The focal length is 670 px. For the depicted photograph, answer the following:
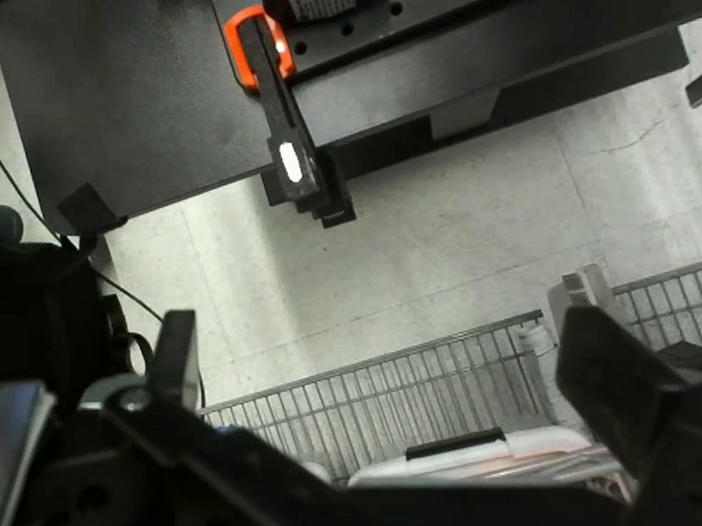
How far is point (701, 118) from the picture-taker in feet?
3.47

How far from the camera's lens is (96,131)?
37.7cm

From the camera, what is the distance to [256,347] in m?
1.14

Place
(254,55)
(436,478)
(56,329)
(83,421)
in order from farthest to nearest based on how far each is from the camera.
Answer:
(56,329), (436,478), (254,55), (83,421)

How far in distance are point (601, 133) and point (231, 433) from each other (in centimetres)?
107.3

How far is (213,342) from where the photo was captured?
1.15 metres

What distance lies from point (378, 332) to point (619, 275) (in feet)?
1.22

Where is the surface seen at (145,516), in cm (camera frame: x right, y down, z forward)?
(-3.5, 4.4, 11.2)

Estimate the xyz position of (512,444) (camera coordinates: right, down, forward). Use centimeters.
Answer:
(18.2, 20.9, 80.0)

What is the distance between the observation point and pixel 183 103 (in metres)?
0.37

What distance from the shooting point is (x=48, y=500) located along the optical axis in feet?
0.30

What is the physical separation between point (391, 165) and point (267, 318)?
333 millimetres

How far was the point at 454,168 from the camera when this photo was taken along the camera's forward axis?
1.10m

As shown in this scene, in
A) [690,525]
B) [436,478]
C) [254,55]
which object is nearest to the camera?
[690,525]

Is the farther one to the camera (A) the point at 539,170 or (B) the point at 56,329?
(A) the point at 539,170

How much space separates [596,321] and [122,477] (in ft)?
0.35

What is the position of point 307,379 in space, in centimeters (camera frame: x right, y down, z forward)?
(-7.1, 18.5, 106.2)

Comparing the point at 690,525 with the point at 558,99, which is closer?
the point at 690,525

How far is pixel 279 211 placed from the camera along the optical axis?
3.716 ft

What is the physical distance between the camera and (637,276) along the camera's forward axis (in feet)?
3.51

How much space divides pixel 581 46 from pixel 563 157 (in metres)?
0.77

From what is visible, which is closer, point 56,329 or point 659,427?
point 659,427

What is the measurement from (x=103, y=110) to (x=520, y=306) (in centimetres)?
83.9
